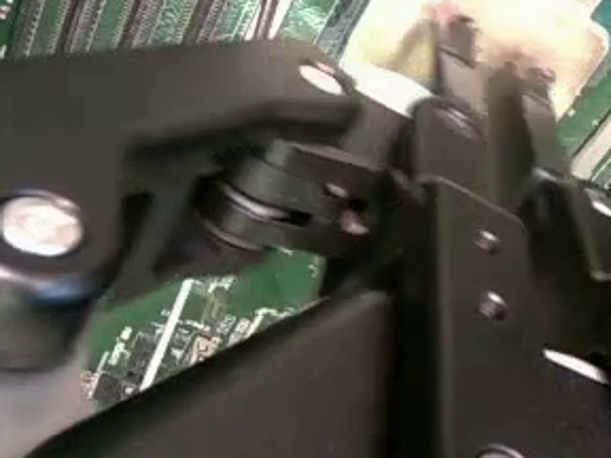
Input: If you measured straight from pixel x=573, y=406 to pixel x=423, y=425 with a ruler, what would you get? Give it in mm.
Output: 27 mm
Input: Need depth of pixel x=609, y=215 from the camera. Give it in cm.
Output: 13 cm
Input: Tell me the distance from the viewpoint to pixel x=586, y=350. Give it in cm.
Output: 10 cm
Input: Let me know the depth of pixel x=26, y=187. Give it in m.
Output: 0.08 m
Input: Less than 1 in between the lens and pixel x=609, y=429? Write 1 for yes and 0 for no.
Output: 0
